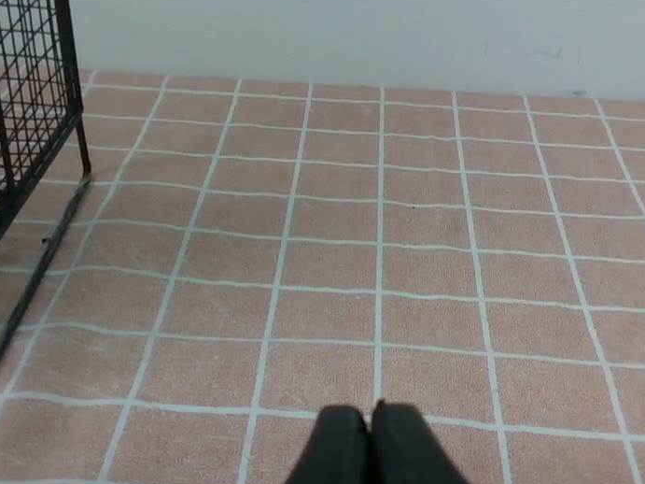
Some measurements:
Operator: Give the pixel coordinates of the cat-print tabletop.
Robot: I don't see any cat-print tabletop in this image.
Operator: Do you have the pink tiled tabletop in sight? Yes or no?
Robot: Yes
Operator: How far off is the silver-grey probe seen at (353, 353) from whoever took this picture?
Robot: I don't see any silver-grey probe in this image.
